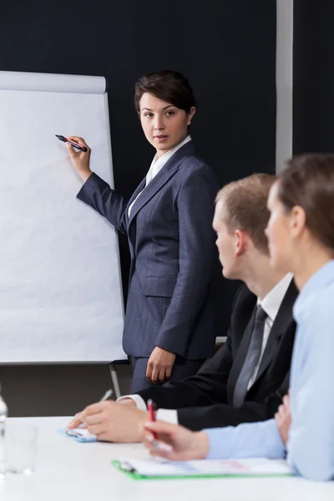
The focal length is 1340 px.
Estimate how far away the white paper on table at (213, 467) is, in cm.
267.5
